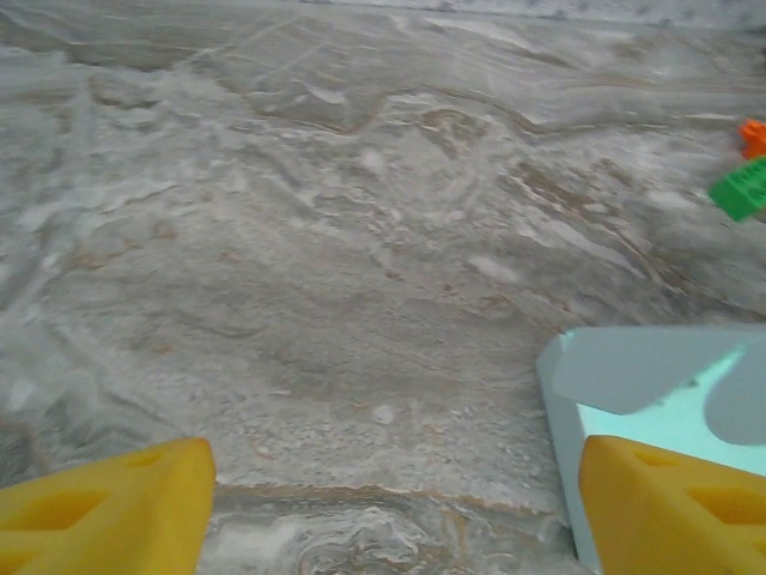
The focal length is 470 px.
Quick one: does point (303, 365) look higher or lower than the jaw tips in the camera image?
Higher
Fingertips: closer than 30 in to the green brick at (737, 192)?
Yes
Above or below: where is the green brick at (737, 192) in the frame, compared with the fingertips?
Above
